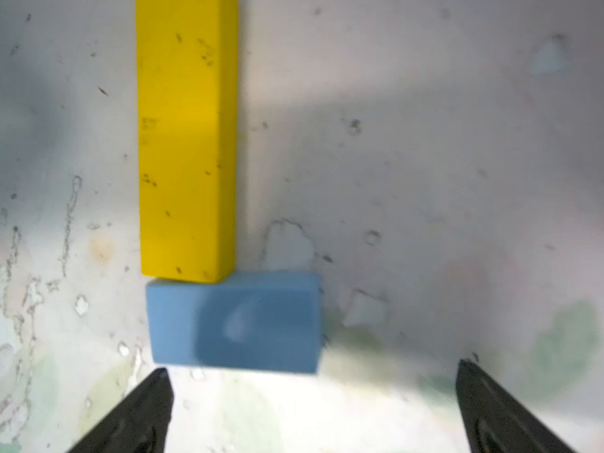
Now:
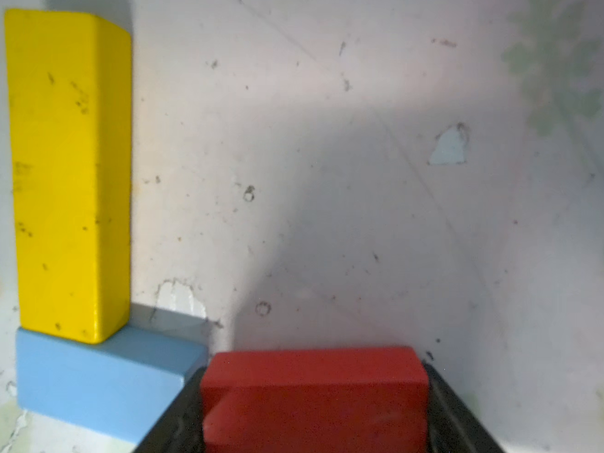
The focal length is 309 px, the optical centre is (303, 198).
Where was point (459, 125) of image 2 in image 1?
[557, 37]
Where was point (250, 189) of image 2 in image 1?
[355, 123]
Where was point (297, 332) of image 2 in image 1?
[407, 257]
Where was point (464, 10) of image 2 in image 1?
out of view
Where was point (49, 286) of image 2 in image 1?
[175, 229]
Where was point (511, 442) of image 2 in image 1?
out of view
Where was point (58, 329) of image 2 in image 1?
[178, 273]
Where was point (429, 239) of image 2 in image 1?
[534, 149]
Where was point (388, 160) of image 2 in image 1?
[488, 79]
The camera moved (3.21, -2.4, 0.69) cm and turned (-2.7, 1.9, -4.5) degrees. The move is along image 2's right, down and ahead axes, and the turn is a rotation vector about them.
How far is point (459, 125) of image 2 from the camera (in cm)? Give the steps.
Match in image 1: (557, 37)
Lens distortion: small, but non-square pixels can throw off triangulation
Depth ~ 8.4 cm
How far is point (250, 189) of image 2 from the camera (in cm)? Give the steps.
Match in image 1: (355, 123)
Lens distortion: small
With the camera's turn undone = (355, 123) rotated by (2.7, -1.9, 4.5) degrees = (351, 112)
Shift in x = 351 - 250 = 101 px
Pixels from centre = 351 - 303 = 48 px
Depth = (focal length * move right - pixels from centre * move ahead) / shift = (309 * 3.21 - 48 * 0.69) / 101 = (991.89 - 33.12) / 101 = 958.77 / 101 = 9.5 cm
